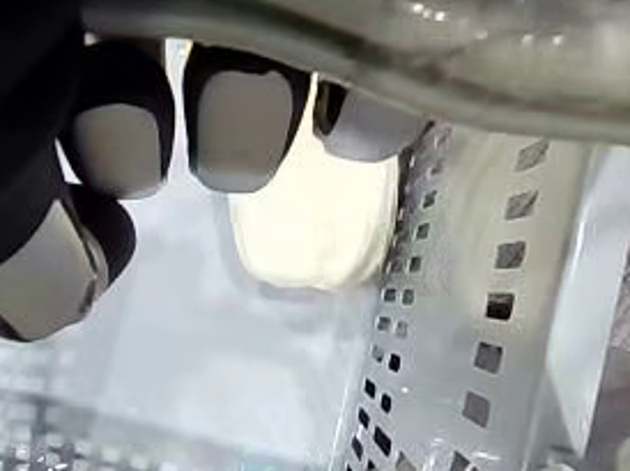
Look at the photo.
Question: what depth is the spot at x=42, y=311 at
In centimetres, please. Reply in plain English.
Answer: The distance between the lens and the spot at x=42, y=311 is 9.6 centimetres.

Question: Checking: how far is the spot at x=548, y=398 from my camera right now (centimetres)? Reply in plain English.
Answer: The distance between the lens and the spot at x=548, y=398 is 16.4 centimetres.

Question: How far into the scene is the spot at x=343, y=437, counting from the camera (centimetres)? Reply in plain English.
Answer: The distance from the camera to the spot at x=343, y=437 is 38.1 centimetres.

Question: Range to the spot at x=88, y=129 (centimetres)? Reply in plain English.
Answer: In camera coordinates, the spot at x=88, y=129 has a depth of 9.5 centimetres.

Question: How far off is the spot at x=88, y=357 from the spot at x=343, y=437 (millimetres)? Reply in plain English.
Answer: The Euclidean distance from the spot at x=343, y=437 to the spot at x=88, y=357 measures 142 millimetres.

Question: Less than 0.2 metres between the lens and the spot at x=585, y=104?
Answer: yes

